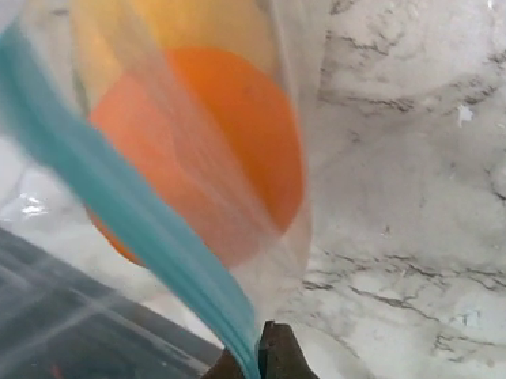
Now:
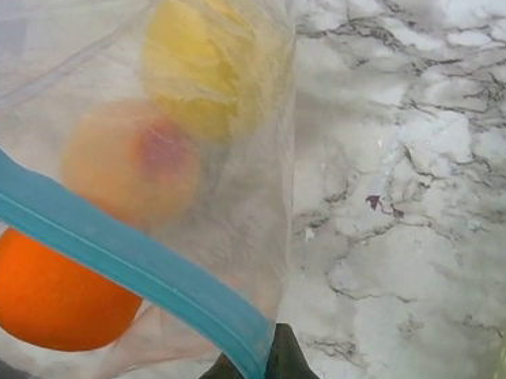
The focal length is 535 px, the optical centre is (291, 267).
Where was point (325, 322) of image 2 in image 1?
[484, 243]
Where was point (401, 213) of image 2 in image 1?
out of view
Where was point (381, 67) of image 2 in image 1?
out of view
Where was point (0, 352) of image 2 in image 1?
[92, 270]
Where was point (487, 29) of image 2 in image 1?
out of view
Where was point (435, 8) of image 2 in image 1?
out of view
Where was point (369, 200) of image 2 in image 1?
out of view
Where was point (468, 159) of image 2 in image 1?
out of view
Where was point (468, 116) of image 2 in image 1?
out of view
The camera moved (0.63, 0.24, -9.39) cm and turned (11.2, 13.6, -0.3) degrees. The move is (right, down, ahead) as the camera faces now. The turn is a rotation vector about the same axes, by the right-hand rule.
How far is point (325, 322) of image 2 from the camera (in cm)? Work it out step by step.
Same point in image 1: (484, 243)
Lens distortion: small
Corrected for the turn = (484, 243) rotated by (-11.2, -13.6, 0.3) degrees = (350, 348)
Shift in y = 348 − 322 = 26 px
Pixels from centre = 348 − 267 = 81 px
Depth = (focal length × move down − pixels from centre × move ahead) / shift = (535 × 0.24 − 81 × (-9.39)) / 26 = (128.4 − (-760.59)) / 26 = 888.99 / 26 = 34.2 cm
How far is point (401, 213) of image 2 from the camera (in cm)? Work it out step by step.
Same point in image 1: out of view, so can't triangulate
Depth ≈ 33.1 cm
